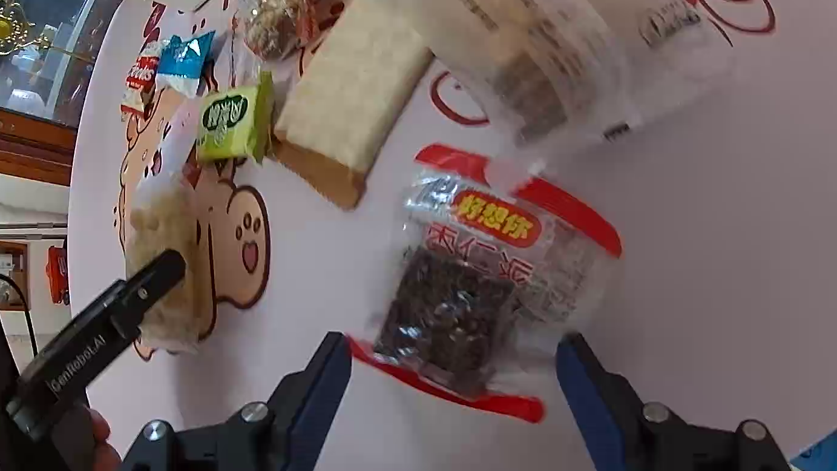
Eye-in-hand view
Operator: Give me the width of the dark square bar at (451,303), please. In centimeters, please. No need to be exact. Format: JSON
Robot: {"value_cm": 4}
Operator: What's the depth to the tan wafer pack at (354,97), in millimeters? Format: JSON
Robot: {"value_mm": 140}
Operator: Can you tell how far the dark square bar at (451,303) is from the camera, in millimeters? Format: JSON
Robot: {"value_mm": 110}
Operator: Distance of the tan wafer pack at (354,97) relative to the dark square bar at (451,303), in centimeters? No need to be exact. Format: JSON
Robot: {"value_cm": 9}
